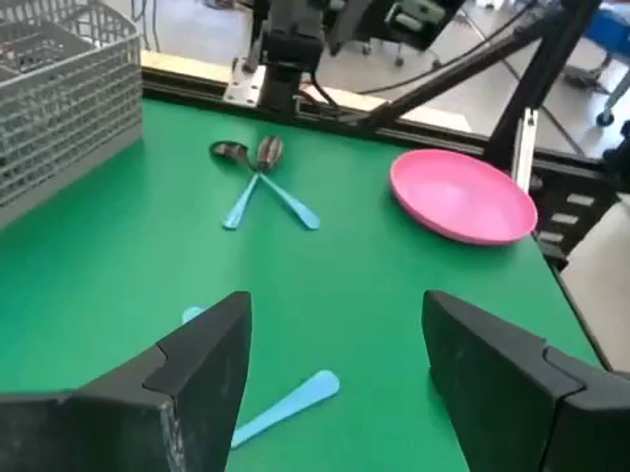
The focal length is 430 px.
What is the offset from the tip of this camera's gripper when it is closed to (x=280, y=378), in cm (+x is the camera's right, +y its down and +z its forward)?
(-3.6, 9.7, 23.7)

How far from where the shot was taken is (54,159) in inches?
16.67

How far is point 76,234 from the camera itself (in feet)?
1.343

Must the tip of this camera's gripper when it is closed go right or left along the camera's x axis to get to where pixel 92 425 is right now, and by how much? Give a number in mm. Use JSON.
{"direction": "left", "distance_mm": 28}

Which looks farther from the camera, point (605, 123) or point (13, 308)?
point (605, 123)

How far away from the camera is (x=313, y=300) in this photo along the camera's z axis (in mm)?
414

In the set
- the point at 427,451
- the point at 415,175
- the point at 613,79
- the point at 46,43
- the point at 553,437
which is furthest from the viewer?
the point at 613,79

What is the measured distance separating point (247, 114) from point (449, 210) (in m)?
0.328

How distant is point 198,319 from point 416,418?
31.2 cm

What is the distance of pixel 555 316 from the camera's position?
470 millimetres

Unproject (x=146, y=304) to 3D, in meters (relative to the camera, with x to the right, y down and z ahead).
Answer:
(-0.149, 0.061, 0.369)

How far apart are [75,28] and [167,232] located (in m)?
0.257

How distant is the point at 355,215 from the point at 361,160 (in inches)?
5.16

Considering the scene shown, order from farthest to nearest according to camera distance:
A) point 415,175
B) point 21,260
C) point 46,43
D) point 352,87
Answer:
point 352,87
point 415,175
point 46,43
point 21,260

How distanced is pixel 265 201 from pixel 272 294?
0.465 feet

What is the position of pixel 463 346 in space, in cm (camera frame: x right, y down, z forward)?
(2.9, 2.2, 8.4)

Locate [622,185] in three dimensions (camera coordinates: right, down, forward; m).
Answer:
(0.525, -0.086, 0.735)

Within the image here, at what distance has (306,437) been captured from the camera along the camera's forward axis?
317 millimetres

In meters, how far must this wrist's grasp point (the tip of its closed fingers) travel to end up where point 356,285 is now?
0.335

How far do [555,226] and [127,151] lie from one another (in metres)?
0.729

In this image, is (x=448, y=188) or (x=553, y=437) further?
(x=448, y=188)

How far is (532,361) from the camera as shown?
0.069 meters

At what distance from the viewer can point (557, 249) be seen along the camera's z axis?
1.852 ft

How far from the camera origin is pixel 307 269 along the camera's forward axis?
17.43 inches

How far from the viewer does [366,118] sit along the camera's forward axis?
67.0 centimetres

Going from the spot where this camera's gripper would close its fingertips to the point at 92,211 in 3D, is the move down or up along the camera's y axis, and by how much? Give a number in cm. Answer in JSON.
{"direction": "up", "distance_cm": 4.5}

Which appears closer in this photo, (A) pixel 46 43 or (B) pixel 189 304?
(B) pixel 189 304
